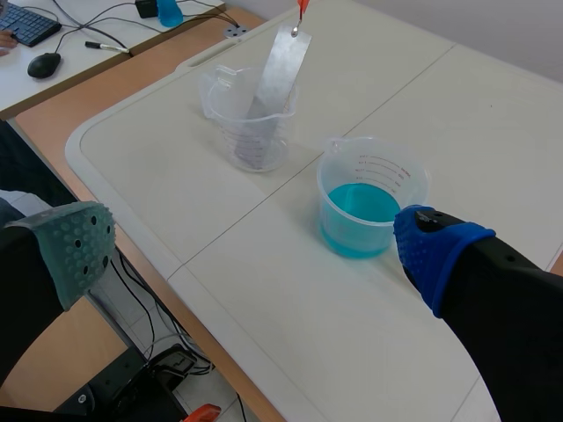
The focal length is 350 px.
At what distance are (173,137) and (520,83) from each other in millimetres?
478

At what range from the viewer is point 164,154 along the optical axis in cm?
42.2

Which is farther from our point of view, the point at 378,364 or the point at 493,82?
the point at 493,82

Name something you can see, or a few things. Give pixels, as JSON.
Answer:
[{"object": "blue beaker", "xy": [369, 194]}]

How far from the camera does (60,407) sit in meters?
0.447

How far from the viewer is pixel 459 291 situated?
0.088 metres

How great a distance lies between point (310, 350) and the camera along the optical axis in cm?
29.0

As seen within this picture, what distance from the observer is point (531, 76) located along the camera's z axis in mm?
481

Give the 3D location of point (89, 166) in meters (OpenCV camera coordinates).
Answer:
(-0.240, -0.052, 0.415)

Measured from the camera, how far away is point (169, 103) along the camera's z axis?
47.4 centimetres

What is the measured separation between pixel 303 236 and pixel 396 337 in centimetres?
12.7

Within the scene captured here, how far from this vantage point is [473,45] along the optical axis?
646 mm

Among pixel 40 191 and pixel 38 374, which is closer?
pixel 38 374

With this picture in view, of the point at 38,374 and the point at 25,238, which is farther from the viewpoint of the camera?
the point at 38,374

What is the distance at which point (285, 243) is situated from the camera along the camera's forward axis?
0.348 metres

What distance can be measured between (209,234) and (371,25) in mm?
453

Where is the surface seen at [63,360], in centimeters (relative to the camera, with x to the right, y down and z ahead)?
(-32.2, 21.9, 49.0)

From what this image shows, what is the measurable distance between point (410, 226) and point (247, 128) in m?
0.254
